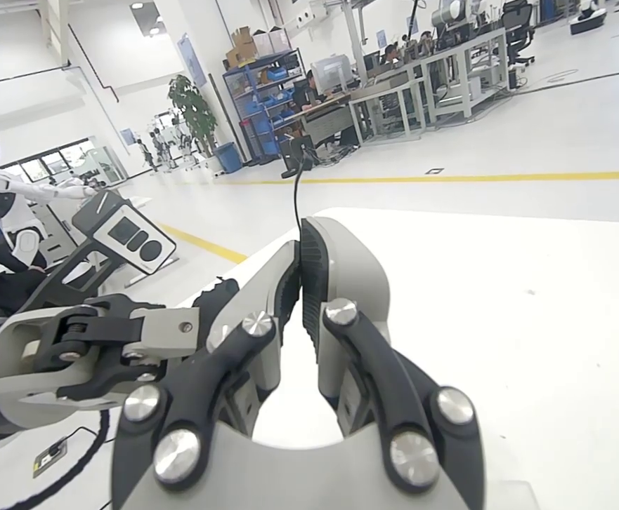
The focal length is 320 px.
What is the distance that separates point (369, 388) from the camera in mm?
75

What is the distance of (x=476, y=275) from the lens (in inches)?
16.89

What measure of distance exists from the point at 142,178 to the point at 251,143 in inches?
112.24

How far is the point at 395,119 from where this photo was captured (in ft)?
14.101

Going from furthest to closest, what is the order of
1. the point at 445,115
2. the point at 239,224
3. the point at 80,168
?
the point at 80,168 > the point at 445,115 > the point at 239,224

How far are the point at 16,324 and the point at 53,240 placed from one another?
143.74 inches

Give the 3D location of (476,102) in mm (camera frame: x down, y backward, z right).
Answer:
(-1823, -3659, 1971)

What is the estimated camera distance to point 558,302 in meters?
0.352

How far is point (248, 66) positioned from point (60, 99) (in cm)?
433.4

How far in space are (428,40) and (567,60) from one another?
2.015m

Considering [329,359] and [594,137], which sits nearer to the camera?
[329,359]

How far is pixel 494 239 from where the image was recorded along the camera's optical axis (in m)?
0.481

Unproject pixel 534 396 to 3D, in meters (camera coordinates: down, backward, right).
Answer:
(0.119, -0.280, 0.190)

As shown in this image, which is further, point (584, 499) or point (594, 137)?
point (594, 137)

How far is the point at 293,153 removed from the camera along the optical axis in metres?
4.157

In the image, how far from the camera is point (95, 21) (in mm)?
5624

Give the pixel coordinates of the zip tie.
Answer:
(297, 198)

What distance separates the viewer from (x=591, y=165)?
1961 millimetres
